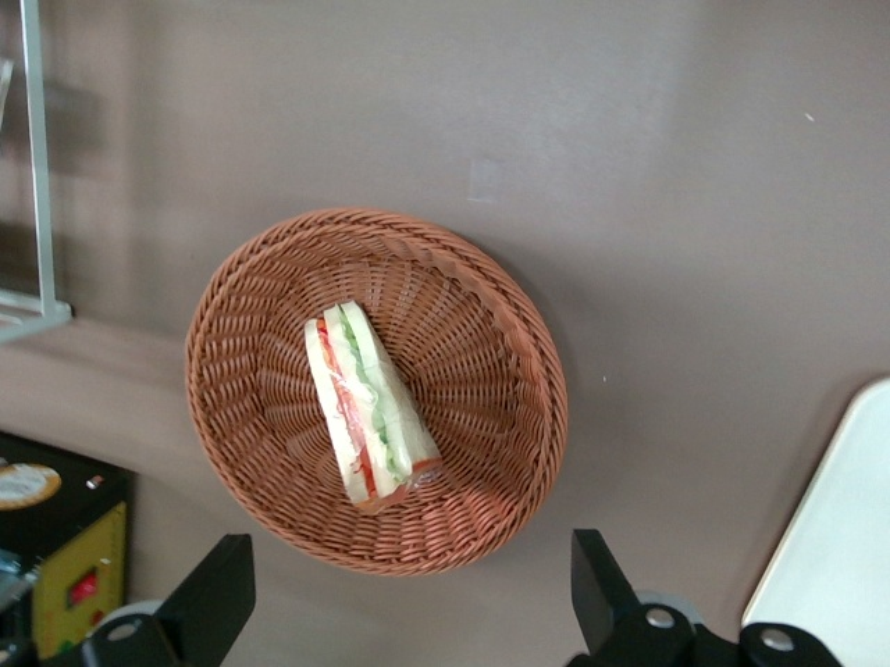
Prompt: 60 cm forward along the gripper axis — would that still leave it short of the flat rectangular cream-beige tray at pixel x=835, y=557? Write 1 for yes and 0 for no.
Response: 0

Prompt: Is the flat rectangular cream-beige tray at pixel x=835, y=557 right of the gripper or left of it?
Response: Right.

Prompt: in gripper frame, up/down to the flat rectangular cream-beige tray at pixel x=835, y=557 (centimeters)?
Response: Down 16.4 cm.

